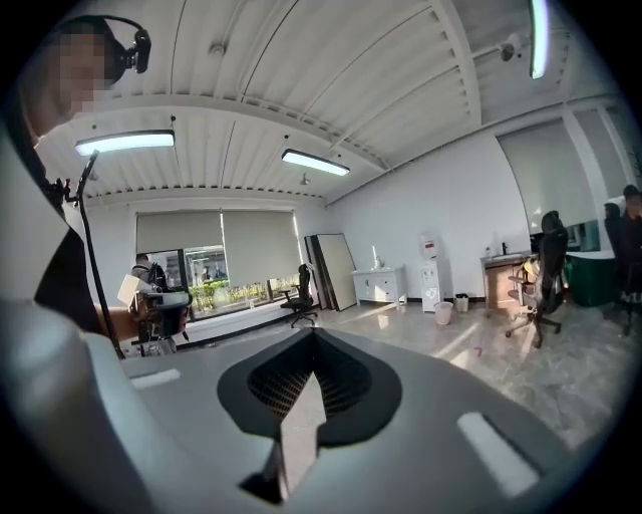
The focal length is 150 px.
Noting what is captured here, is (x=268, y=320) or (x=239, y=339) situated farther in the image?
(x=268, y=320)

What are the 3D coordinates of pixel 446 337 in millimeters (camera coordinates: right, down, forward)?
(1563, 1050, 1341)

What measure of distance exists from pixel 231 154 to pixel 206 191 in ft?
3.804

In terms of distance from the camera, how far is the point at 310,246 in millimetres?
3797

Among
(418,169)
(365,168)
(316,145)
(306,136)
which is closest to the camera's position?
(306,136)

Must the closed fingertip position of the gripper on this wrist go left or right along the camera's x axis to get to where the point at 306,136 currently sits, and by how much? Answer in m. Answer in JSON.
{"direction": "left", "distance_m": 0.140}

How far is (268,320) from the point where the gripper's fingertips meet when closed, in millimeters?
3306

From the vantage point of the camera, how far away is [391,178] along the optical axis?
2928 mm

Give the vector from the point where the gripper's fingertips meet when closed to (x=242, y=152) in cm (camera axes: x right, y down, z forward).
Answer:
(-113.6, -155.5, 179.3)

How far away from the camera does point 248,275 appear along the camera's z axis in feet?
10.121

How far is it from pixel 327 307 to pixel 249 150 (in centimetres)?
357.5

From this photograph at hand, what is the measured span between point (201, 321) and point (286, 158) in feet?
10.567

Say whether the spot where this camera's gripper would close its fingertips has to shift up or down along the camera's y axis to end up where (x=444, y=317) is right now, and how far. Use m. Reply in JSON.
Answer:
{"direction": "down", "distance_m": 0.871}

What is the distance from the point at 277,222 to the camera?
12.138 feet

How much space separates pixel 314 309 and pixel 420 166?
400.3 centimetres

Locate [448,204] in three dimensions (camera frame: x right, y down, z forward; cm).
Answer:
(235.2, -84.3, 213.6)

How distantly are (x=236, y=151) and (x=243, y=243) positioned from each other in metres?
1.891

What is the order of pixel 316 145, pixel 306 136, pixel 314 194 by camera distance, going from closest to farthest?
pixel 306 136, pixel 316 145, pixel 314 194

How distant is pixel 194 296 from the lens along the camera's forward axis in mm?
2437

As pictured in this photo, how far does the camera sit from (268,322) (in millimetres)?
2910

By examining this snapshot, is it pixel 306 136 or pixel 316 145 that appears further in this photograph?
pixel 316 145

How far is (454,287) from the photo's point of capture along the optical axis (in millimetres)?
2129

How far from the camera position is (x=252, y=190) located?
122.07 inches

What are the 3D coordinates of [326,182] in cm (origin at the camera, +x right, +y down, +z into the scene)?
(20.9, -166.8, 344.5)

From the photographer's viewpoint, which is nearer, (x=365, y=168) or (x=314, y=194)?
(x=365, y=168)

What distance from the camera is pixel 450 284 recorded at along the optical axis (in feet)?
7.182

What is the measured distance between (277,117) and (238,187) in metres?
1.947
